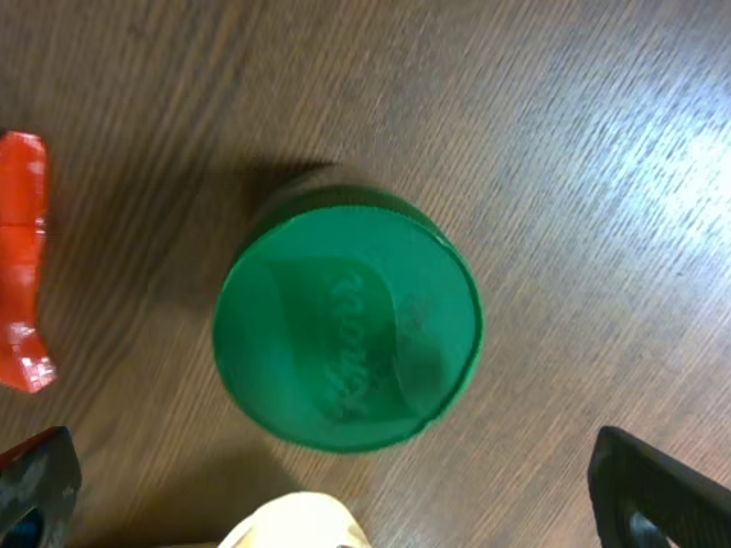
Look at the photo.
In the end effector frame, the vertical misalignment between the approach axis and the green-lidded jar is 1.3 cm up.
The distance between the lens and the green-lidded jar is 11.7 cm.
